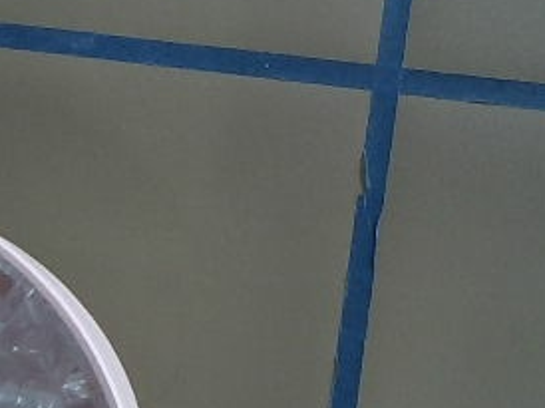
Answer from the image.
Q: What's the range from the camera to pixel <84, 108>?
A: 36.5cm
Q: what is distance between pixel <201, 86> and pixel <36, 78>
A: 6.7cm
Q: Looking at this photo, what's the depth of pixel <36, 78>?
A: 36.8cm
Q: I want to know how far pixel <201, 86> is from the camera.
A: 35.9cm
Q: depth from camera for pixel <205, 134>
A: 35.8cm
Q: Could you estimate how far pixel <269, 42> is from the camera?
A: 35.6cm
